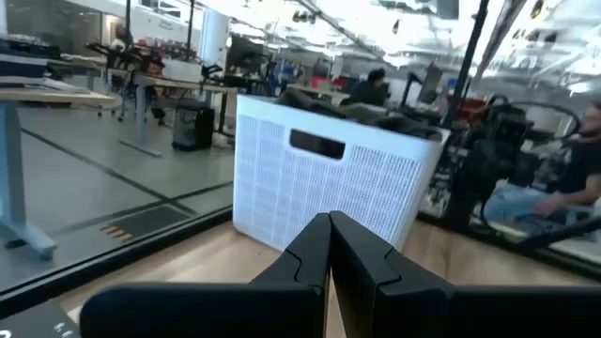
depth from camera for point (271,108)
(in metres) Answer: 0.42 m
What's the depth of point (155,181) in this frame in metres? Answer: 2.72 m
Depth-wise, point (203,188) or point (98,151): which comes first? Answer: point (203,188)
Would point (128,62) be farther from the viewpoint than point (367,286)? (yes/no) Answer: yes
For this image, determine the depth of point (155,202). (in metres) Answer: 2.33 m
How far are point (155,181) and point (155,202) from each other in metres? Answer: 0.46 m
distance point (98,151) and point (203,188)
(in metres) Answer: 1.39 m
